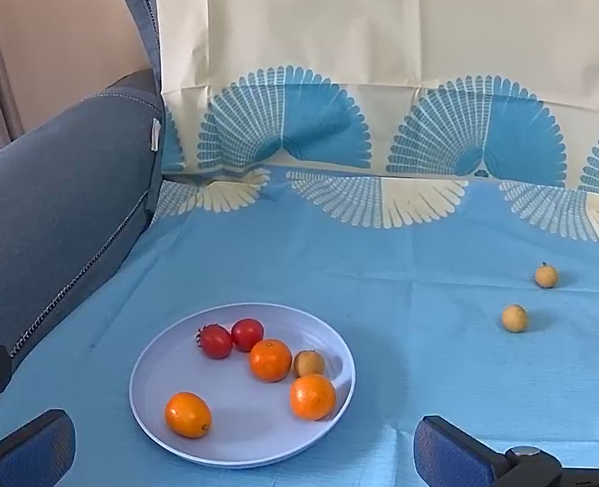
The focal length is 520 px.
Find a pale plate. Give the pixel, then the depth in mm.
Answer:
(182, 448), 387 mm

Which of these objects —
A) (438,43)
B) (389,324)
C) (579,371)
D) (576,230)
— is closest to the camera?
(579,371)

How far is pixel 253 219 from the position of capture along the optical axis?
0.711 m

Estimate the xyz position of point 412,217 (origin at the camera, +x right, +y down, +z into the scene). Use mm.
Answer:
(151, -36, 688)

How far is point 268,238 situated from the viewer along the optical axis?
0.671m

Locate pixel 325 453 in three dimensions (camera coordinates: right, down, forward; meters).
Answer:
(0.023, 0.164, 0.390)

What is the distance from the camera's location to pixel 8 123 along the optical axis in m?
1.045

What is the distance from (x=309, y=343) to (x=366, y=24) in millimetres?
460

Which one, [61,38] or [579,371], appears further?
[61,38]

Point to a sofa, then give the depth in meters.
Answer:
[56,217], 0.545 meters

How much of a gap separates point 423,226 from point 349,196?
11.8 cm

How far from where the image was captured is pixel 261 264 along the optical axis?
0.622 m

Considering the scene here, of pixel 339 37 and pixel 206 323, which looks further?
pixel 339 37

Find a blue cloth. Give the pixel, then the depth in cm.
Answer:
(391, 273), 59.2 cm

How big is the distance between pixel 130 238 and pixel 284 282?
0.800ft

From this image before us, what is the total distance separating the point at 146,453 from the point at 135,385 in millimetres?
66

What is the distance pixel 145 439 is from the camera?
401 millimetres

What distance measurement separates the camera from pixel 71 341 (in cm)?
49.4

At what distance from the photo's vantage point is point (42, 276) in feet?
1.666

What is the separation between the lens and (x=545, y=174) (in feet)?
2.349
